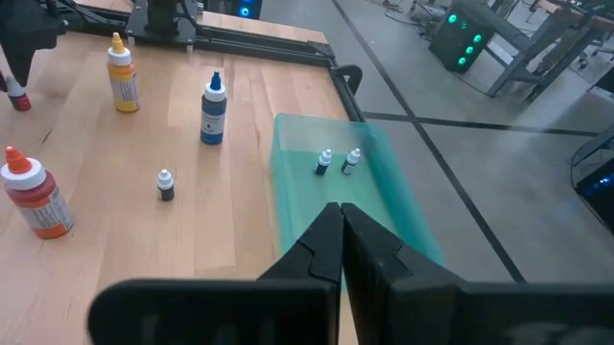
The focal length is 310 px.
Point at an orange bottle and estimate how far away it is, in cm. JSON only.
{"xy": [33, 197], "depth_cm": 28.2}
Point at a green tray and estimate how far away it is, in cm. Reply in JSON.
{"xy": [379, 182], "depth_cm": 51.4}
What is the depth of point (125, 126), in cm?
46.1
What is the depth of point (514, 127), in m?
2.84
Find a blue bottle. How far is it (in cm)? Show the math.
Location: (213, 107)
Edge pixels: (202, 107), (226, 108)
Size in pixels = sqrt((226 - 202)**2 + (108 - 107)**2) = 24 px
Real size ~ 3.3 cm
Distance = focal length * real size / size in pixels = 310 * 3.3 / 24 = 42.6 cm
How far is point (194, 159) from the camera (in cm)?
45.3
